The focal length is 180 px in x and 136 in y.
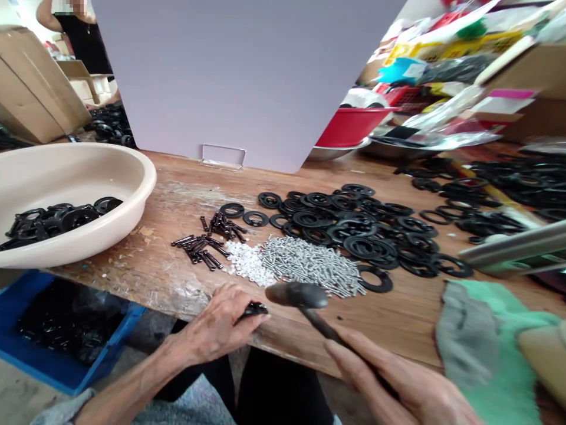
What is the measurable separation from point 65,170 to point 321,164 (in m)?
0.782

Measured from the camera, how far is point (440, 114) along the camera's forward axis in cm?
110.1

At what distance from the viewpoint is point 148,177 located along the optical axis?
0.846ft

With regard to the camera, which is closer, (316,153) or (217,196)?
(217,196)

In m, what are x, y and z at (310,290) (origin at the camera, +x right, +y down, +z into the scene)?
(0.021, 0.093, 0.197)

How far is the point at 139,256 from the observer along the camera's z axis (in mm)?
274

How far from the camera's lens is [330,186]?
0.672 metres

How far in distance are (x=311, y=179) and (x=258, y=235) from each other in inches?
13.93

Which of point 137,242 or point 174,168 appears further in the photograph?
point 174,168

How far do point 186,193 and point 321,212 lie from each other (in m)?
0.330

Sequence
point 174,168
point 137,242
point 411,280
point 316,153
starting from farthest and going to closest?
point 316,153
point 174,168
point 411,280
point 137,242

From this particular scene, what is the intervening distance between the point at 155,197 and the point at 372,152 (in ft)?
2.785

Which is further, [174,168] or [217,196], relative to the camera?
[174,168]

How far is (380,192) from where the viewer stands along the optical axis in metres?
0.723

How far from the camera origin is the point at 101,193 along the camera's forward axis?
319mm

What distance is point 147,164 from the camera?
0.275m

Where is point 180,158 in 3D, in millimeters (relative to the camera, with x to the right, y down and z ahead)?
(-343, -267, 592)

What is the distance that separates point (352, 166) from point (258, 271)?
64.8 cm

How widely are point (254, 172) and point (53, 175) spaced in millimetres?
565

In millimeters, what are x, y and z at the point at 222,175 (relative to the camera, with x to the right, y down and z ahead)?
(-173, -154, 564)

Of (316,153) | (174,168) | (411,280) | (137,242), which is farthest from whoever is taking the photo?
(316,153)

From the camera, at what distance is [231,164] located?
63.7 cm

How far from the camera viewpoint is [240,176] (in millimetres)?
582
